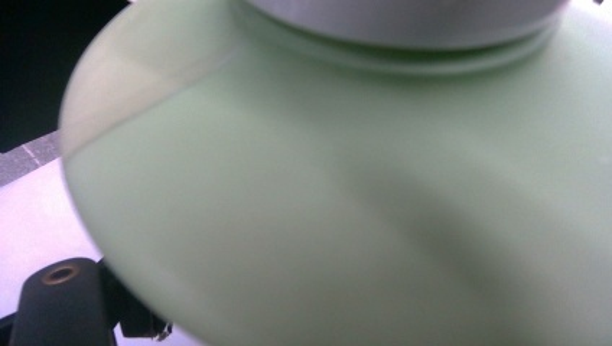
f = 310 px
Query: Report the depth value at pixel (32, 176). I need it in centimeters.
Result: About 35.8 centimeters.
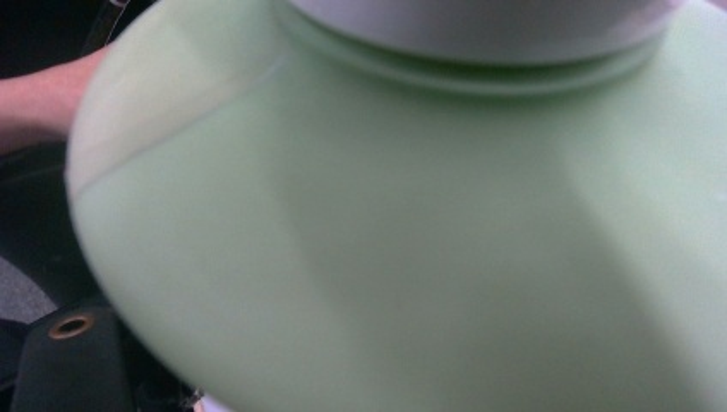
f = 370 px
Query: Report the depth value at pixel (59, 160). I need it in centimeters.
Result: About 30.5 centimeters.
